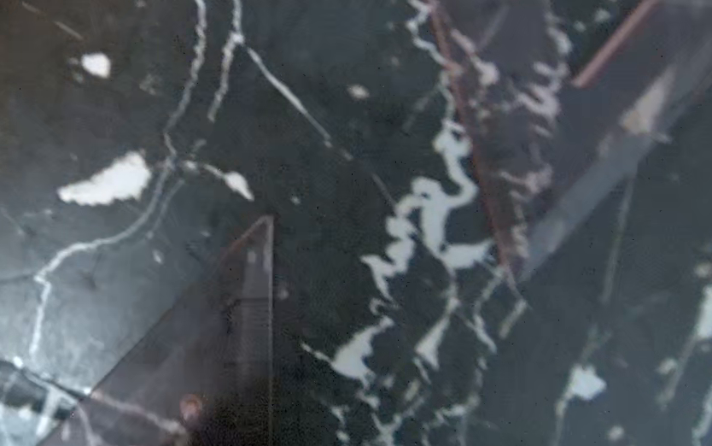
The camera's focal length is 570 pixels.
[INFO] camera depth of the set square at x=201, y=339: 9 centimeters
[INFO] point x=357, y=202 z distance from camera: 9 centimeters
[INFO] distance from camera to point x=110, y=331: 9 centimeters
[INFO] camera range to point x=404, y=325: 10 centimeters
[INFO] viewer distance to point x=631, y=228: 10 centimeters
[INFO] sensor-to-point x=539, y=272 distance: 10 centimeters
